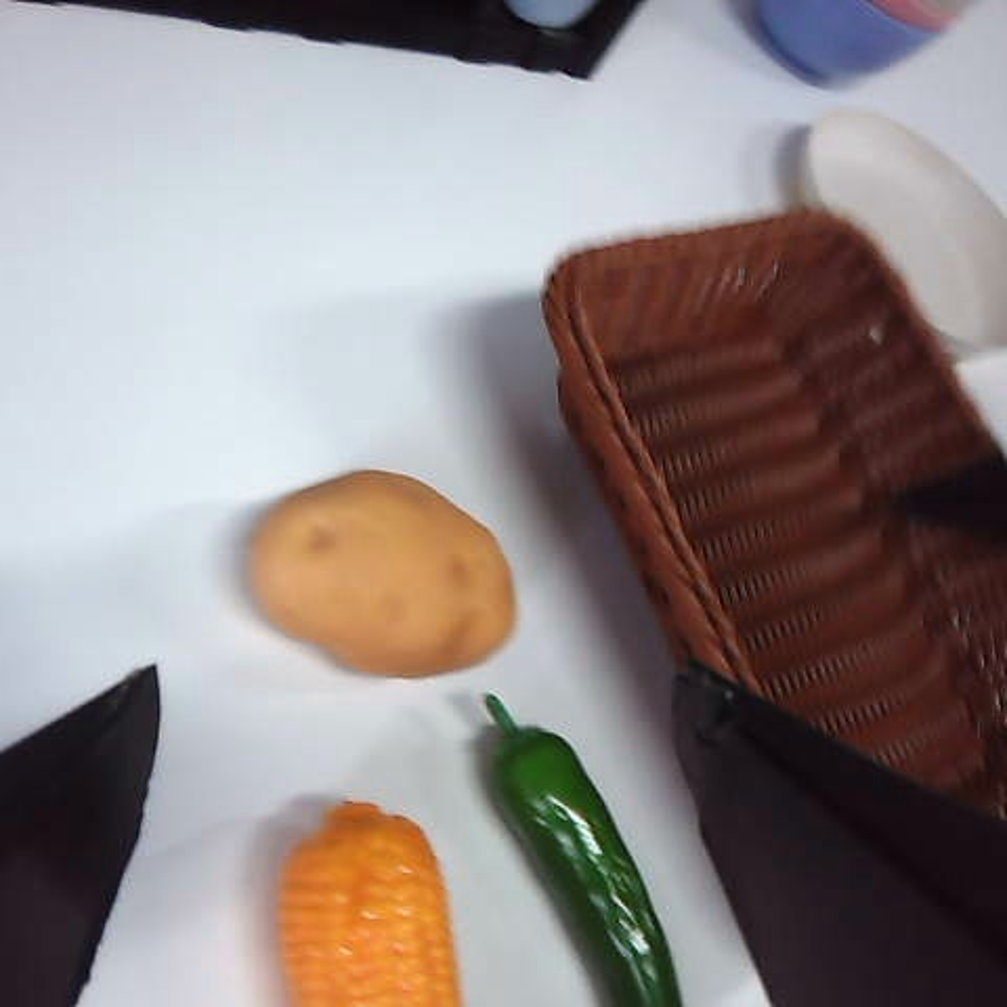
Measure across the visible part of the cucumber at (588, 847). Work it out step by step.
True size ≈ 2.9 cm
Edge pixels: (542, 875), (618, 830)
Apparent size = √((618 - 542)² + (875 - 830)²) = 88 px
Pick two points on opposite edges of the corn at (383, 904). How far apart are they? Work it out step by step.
True size ≈ 4.7 cm
Edge pixels: (277, 904), (447, 904)
Apparent size = 447 - 277 = 170 px
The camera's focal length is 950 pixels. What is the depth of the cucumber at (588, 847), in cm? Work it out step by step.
Distance = focal length × true size / apparent size = 950 × 2.9 / 88 = 31.3 cm
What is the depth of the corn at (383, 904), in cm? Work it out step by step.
Distance = focal length × true size / apparent size = 950 × 4.7 / 170 = 26.3 cm
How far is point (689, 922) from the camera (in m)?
0.352
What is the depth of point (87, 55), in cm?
42.4
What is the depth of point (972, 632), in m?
0.390
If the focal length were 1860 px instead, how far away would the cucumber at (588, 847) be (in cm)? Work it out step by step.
Distance = focal length × true size / apparent size = 1860 × 2.9 / 88 = 61.3 cm
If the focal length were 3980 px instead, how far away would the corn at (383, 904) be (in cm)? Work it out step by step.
Distance = focal length × true size / apparent size = 3980 × 4.7 / 170 = 110.0 cm
